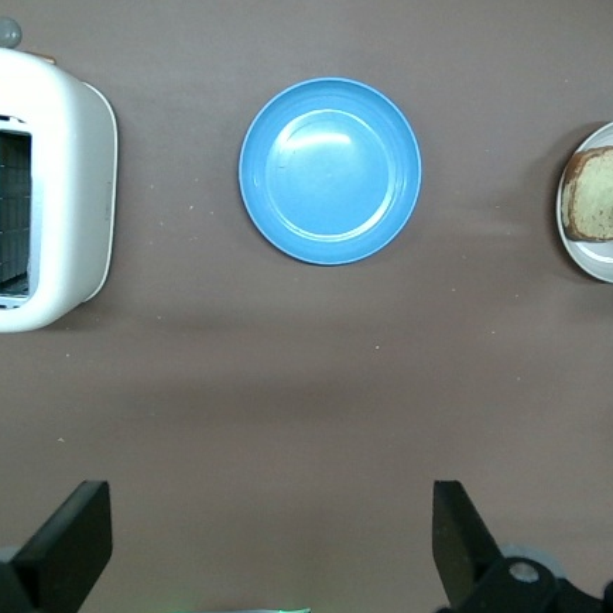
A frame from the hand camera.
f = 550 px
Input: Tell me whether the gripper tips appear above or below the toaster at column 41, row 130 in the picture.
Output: In the picture, the gripper tips are below the toaster at column 41, row 130.
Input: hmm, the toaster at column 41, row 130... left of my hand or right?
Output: It's left for the toaster.
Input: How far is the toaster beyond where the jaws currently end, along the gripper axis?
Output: Roughly 268 millimeters.
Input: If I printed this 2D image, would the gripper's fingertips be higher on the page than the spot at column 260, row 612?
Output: Yes.
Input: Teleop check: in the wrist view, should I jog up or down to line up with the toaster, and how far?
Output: 158 millimeters up.
